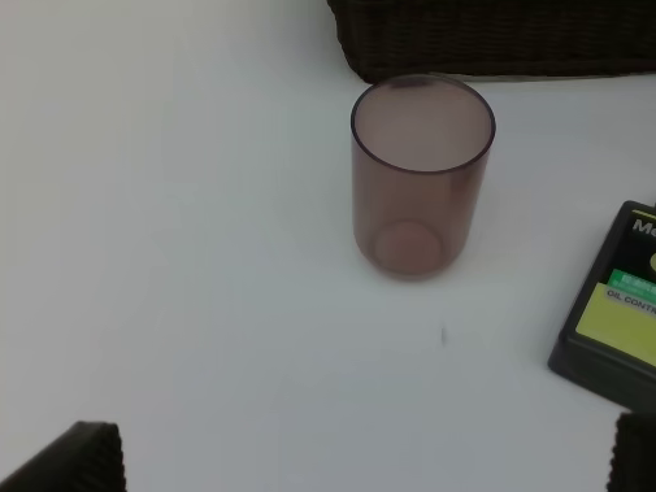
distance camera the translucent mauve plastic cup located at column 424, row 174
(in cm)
36.4 cm or so.

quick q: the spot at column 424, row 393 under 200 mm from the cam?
No.

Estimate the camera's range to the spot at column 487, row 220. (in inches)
Somewhere near 18.8 in.

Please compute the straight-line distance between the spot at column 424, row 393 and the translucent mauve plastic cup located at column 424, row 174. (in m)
About 0.117 m.

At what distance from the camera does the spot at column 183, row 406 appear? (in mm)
Approximately 405 mm.

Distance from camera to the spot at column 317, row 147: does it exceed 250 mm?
Yes.

